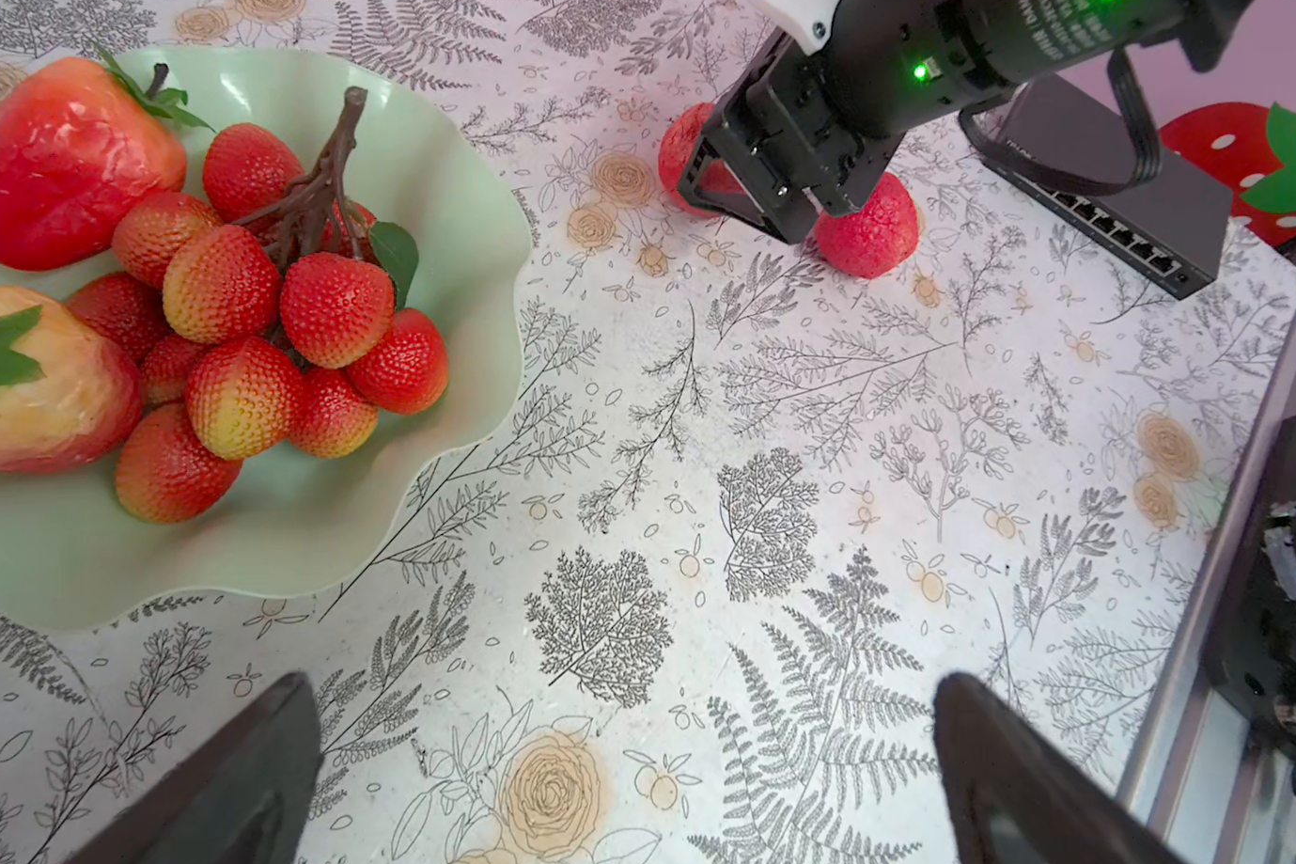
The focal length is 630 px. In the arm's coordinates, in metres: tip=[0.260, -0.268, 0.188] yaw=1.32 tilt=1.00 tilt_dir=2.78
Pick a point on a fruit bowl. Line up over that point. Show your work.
Fruit bowl: at (48, 565)
Where the gripper would land: (549, 725)
Offset right in the picture ≈ -0.163 m
Offset up in the picture ≈ 0.042 m
Picture right, in the arm's axes = (cos(yaw), sin(yaw)) = (cos(1.32), sin(1.32)) = (0.248, 0.969)
Picture up, in the arm's axes = (-sin(yaw), cos(yaw)) = (-0.969, 0.248)
Move = offset right × picture right + offset up × picture up = -0.163 × (0.248, 0.969) + 0.042 × (-0.969, 0.248) = (-0.081, -0.148) m
Target = tip + move = (0.260, -0.268) + (-0.081, -0.148) = (0.179, -0.416) m
Length of the move = √((-0.081)² + (-0.148)²) = 0.169 m
Lined up before the move (within 0.02 m)? 0.169 ≥ 0.02, so no
